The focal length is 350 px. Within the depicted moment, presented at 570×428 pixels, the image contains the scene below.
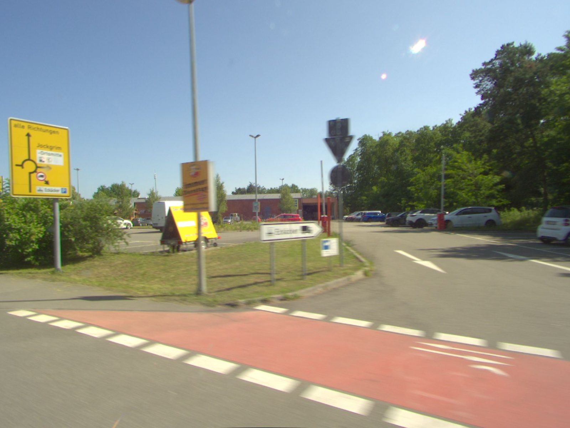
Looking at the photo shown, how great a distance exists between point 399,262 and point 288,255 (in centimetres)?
374

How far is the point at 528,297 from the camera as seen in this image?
6.80 meters

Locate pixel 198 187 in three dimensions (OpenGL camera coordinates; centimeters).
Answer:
(-178, 53, -711)

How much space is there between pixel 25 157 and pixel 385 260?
37.3 ft

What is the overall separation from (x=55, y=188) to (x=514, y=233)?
2253 cm

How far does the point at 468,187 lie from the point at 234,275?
1144 inches

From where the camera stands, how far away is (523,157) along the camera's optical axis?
89.1 feet

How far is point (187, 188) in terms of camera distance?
720 centimetres

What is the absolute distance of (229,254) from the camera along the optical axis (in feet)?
41.7

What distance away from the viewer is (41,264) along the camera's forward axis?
1241 centimetres

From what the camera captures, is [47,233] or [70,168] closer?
[70,168]

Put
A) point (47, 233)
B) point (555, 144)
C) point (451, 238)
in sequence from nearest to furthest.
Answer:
point (47, 233), point (451, 238), point (555, 144)

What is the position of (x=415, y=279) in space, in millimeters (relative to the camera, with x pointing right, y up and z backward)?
(3042, -1477, -8419)

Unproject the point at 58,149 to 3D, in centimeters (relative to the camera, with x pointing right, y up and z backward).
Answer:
(-724, 199, -1078)

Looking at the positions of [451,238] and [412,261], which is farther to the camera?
[451,238]

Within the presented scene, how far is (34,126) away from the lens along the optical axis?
33.4ft

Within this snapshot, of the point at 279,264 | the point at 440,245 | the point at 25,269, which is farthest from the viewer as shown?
the point at 440,245

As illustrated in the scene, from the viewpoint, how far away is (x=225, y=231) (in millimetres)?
26370

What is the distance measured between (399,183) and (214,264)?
67.8 metres

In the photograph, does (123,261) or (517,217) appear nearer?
(123,261)

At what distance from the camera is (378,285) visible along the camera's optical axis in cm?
775

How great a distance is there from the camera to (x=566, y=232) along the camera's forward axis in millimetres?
14165

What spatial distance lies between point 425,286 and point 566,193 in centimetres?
2285
